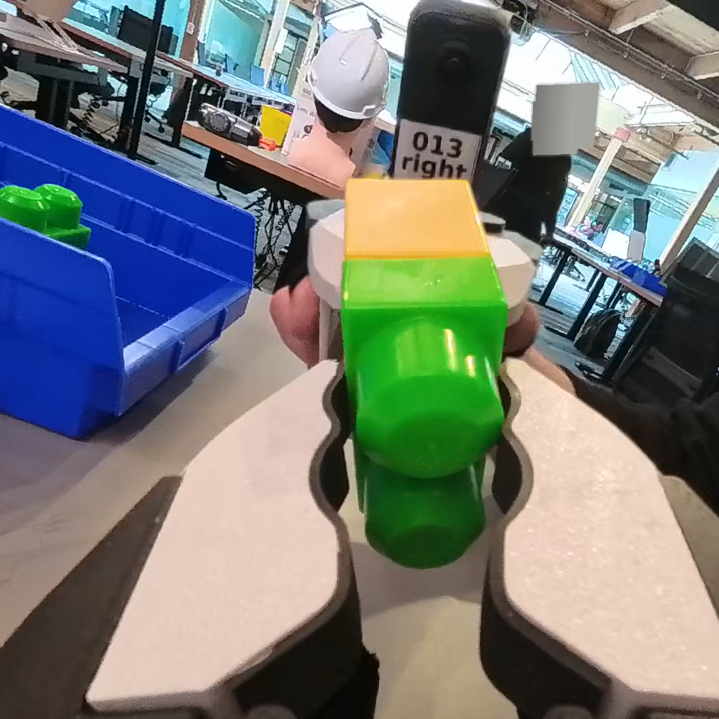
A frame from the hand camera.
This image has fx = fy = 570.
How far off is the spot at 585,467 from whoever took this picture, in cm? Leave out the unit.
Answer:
8.9
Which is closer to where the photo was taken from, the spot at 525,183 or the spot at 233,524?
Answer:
spot at 233,524
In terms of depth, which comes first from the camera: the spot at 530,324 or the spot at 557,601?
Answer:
spot at 557,601
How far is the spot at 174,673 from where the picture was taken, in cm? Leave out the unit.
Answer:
6.3
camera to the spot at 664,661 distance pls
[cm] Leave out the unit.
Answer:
5.8
